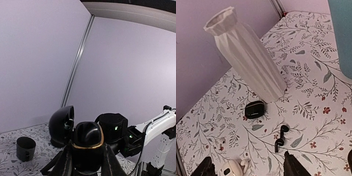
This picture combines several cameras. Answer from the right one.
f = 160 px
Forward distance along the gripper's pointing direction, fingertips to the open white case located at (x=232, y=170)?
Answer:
13.5 cm
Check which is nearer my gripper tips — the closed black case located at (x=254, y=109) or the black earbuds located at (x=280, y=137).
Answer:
The black earbuds
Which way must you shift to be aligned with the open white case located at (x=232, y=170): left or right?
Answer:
Left
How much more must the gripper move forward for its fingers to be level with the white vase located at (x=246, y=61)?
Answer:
23.1 cm
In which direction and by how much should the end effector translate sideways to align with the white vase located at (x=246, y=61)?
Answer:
Left 0.1 cm
